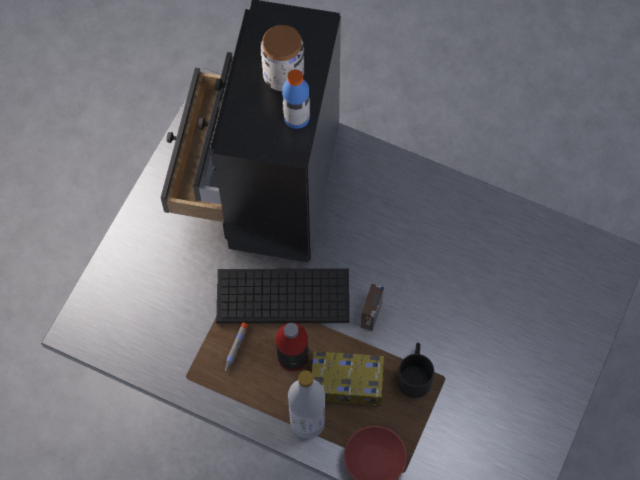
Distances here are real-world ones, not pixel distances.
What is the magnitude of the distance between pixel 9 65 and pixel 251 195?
1.623 m

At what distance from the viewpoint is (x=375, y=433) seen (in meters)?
2.885

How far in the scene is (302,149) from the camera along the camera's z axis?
2.672m

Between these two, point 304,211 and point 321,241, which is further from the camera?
point 321,241

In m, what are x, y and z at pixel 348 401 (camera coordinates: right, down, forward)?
(0.063, 0.354, 2.924)

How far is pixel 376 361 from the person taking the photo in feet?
9.559

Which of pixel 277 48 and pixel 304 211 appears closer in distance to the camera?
pixel 277 48

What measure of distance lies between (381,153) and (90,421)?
1.149 m

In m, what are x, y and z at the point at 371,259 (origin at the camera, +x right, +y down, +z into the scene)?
(0.119, 0.045, 3.080)

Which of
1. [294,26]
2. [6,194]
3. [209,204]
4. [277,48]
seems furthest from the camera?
[6,194]

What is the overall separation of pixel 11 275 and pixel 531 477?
1712 millimetres

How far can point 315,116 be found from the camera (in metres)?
2.703

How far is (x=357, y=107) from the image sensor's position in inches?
160.20

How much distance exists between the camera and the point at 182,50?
4157mm

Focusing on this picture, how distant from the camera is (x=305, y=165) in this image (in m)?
2.656

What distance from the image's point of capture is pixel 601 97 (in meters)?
4.080

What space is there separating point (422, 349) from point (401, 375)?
80 mm
